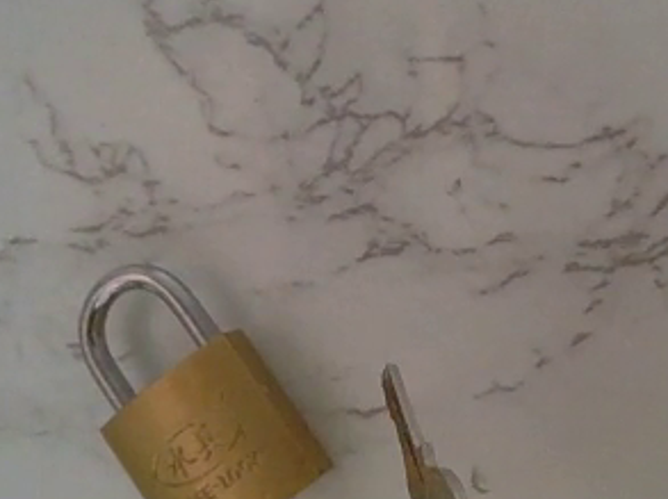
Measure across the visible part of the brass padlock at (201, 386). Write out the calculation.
True span ≈ 2.5 cm
Edge pixels: (110, 448), (254, 352)
Span in pixels = √((254 − 110)² + (448 − 352)²) = 173 px
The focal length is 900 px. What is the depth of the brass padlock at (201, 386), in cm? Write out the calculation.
Depth = focal length × true span ÷ span in pixels = 900 × 2.5 ÷ 173 = 13.0 cm
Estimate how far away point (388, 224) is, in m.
0.13
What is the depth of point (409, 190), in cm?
12.8
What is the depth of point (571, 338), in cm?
12.2
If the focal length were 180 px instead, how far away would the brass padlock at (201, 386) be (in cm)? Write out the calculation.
Depth = focal length × true span ÷ span in pixels = 180 × 2.5 ÷ 173 = 2.6 cm
